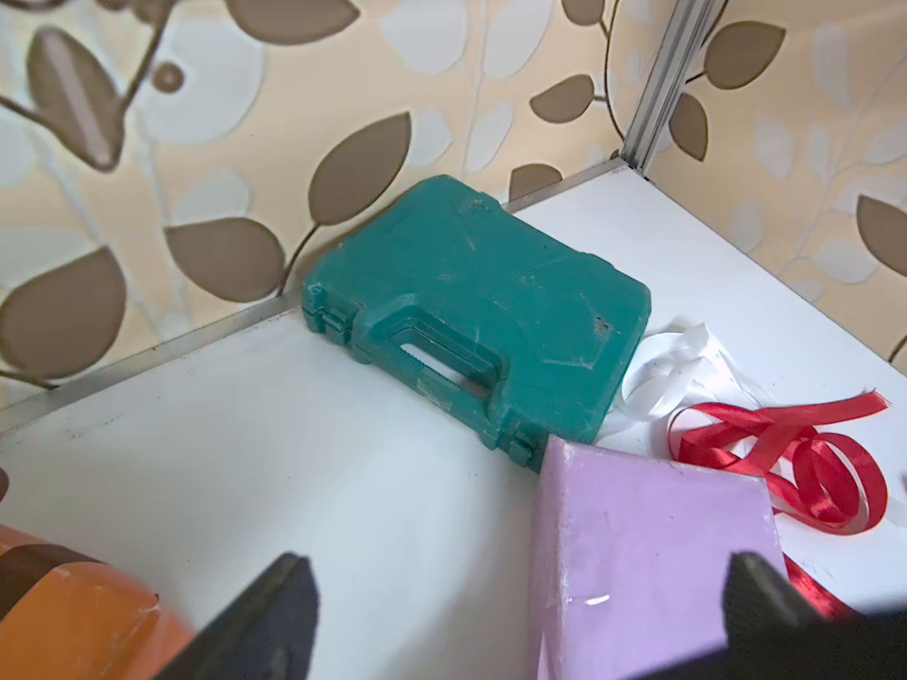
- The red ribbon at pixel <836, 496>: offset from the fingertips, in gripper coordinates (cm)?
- Right: 24.8 centimeters / down: 21.9 centimeters / forward: 21.9 centimeters
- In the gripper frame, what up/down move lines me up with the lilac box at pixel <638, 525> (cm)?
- Down: 14.1 centimeters
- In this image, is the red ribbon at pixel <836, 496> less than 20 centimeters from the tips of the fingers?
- No
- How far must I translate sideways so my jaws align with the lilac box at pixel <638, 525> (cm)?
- Right: 6.5 centimeters
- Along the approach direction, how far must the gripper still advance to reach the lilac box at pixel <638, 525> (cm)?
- 12.9 centimeters
